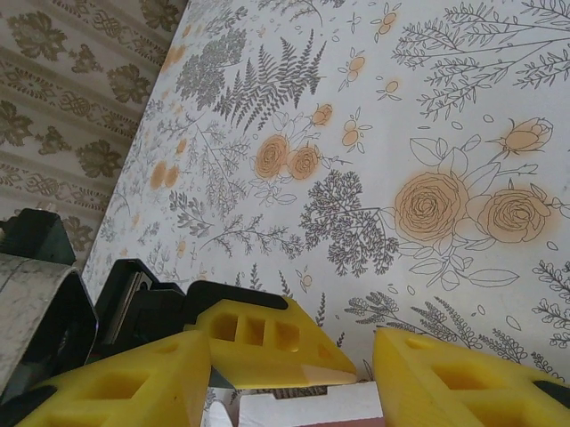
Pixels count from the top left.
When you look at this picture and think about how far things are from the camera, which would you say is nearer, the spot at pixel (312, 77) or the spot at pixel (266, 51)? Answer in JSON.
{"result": "spot at pixel (312, 77)"}

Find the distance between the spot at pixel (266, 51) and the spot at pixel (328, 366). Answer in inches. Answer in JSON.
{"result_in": 12.4}

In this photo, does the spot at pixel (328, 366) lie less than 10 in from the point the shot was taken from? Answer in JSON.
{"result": true}

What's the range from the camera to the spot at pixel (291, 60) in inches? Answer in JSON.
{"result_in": 12.5}

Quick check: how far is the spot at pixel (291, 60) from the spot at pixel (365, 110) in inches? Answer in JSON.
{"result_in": 4.5}

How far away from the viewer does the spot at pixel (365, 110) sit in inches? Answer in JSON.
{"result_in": 9.4}

